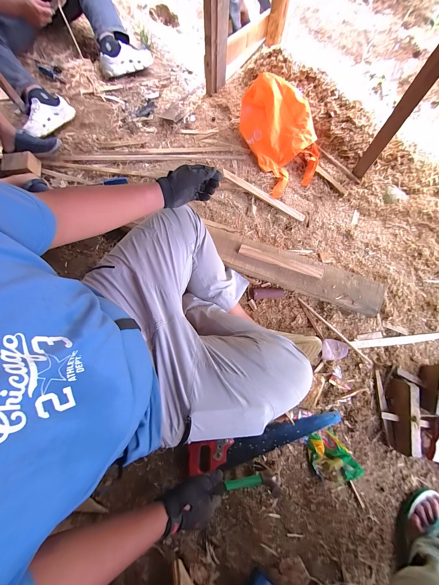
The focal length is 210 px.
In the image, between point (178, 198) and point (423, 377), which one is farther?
point (423, 377)

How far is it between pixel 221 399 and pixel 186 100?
1381 millimetres

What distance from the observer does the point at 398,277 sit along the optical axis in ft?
2.459

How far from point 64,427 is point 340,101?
1336mm

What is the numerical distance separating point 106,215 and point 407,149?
113.9cm

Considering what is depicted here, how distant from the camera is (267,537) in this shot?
53.9cm

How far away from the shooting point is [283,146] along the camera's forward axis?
0.893m

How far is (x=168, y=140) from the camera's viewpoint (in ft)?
3.298

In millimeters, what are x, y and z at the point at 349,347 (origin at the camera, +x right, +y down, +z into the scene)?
(426, 181, 674)

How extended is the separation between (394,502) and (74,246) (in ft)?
4.446

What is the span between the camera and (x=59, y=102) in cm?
100.5

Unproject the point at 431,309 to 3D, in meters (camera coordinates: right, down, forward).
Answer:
(0.728, 0.057, 0.704)

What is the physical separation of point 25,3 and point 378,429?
7.466 feet

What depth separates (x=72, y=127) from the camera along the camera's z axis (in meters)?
1.043

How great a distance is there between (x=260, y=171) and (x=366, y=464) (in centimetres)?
113.3

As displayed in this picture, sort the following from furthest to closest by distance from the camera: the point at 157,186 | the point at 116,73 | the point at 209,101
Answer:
1. the point at 116,73
2. the point at 209,101
3. the point at 157,186

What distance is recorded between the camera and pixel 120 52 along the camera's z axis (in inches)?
44.62

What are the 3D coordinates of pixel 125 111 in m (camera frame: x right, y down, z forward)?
(-0.489, -0.943, 1.065)

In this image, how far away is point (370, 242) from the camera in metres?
0.825

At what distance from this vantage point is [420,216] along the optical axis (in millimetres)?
820

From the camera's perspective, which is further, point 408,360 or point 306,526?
point 408,360

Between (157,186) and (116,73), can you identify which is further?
(116,73)

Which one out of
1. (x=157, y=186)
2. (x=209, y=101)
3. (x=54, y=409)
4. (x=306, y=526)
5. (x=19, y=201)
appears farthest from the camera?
(x=209, y=101)
